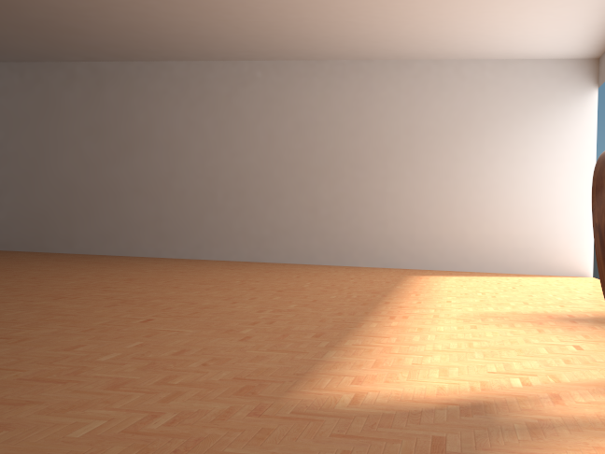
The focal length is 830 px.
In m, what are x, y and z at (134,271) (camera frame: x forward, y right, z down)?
(11.90, -2.42, 0.64)

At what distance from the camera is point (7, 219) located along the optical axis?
1735cm

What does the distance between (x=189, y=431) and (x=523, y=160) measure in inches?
531

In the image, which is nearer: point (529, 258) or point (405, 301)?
point (405, 301)

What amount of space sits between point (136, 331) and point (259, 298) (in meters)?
2.88

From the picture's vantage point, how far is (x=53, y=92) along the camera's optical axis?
676 inches

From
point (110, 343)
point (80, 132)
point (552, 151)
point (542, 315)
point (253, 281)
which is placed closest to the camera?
point (110, 343)

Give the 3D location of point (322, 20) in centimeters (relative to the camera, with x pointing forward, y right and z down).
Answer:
(1301, 32, -327)

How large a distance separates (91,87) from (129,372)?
45.9 feet

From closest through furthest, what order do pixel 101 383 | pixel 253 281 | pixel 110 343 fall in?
pixel 101 383 < pixel 110 343 < pixel 253 281

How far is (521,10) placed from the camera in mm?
12131

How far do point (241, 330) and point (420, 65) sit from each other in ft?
36.4

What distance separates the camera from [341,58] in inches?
627

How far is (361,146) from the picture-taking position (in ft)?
52.5

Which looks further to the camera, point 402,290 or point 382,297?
point 402,290

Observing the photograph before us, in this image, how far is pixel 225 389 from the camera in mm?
3671

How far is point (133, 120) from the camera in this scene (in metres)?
16.8

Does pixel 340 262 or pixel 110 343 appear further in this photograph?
pixel 340 262

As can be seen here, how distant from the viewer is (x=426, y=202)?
15.8m

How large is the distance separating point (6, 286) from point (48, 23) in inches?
265

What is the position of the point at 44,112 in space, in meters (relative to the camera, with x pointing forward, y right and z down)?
(17.21, -5.43, -2.40)

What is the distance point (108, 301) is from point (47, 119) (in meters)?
10.9

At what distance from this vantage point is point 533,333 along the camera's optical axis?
6.19 m
